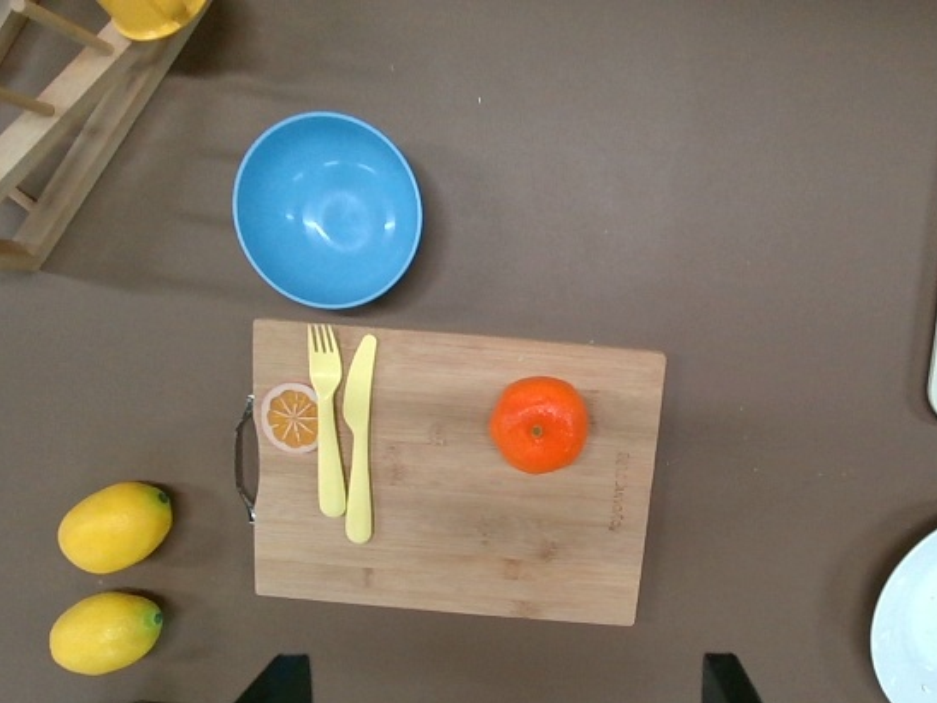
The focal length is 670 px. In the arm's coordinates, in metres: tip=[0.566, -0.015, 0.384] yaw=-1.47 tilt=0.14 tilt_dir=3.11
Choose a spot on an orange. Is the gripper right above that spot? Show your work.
Orange: at (539, 414)
Spot straight below the gripper: (544, 402)
Error right in the picture ≈ -0.004 m
Error up in the picture ≈ -0.009 m
Picture right, in the arm's axes = (cos(yaw), sin(yaw)) = (cos(-1.47), sin(-1.47)) = (0.101, -0.995)
Picture up, in the arm's axes = (-sin(yaw), cos(yaw)) = (0.995, 0.101)
Move = error right × picture right + error up × picture up = -0.004 × (0.101, -0.995) + (-0.009) × (0.995, 0.101) = (-0.009, 0.003) m
Goal = tip + move = (0.566, -0.015) + (-0.009, 0.003) = (0.557, -0.012) m
Distance to move = √((-0.009)² + 0.003²) = 0.009 m
Lined up (within 0.02 m)? 0.009 < 0.02, so yes
